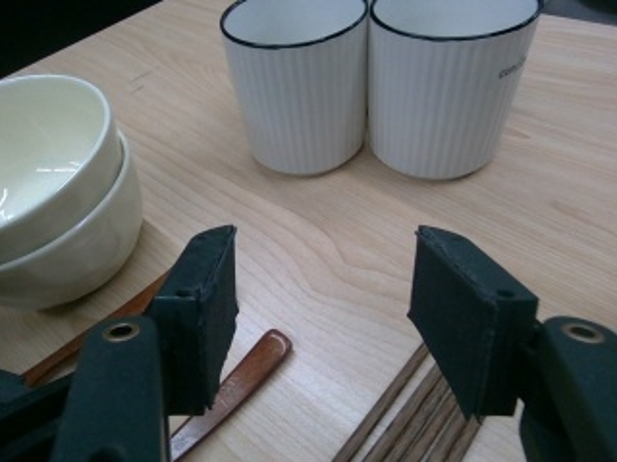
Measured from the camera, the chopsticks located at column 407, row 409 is 7 inches away.
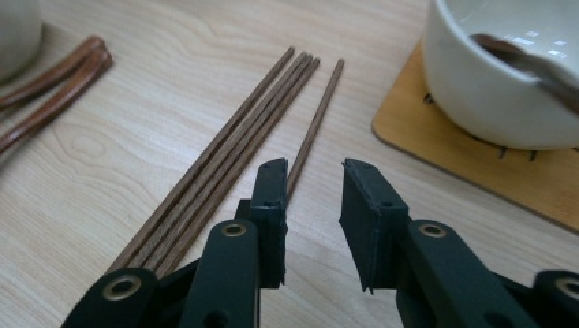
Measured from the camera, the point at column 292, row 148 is 7 inches away.
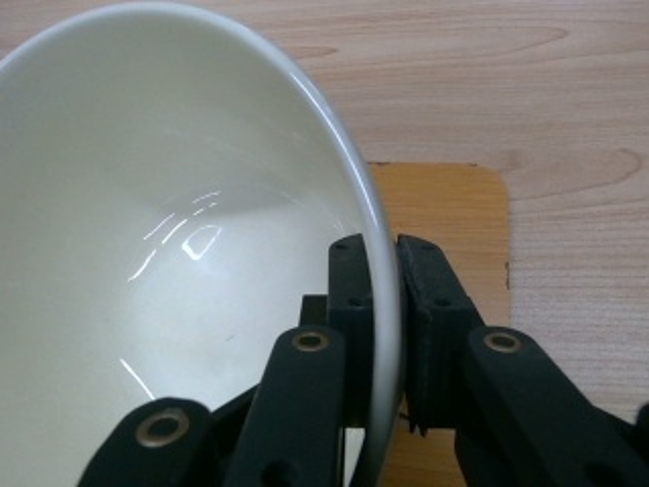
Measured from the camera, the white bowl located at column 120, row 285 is 7 inches away.
